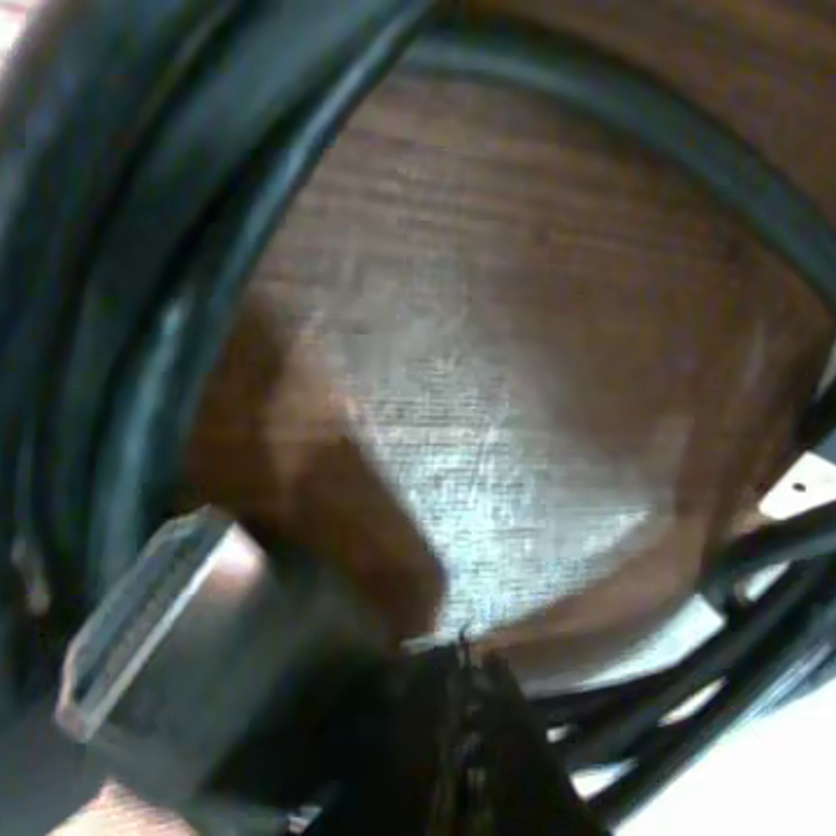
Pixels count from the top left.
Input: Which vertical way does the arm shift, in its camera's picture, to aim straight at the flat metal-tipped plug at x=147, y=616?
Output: up
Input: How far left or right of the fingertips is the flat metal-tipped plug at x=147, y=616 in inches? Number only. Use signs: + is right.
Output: -1.0
